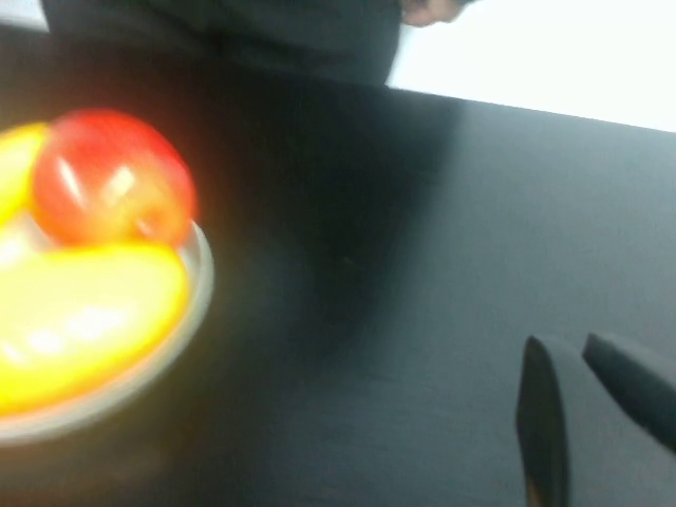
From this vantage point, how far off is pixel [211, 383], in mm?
about 296 mm
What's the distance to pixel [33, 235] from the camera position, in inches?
about 13.4 in
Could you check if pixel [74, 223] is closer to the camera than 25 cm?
no
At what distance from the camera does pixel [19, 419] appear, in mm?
about 258 mm
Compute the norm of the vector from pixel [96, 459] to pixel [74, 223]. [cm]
about 12.1 cm
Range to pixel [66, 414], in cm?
about 26.4 cm
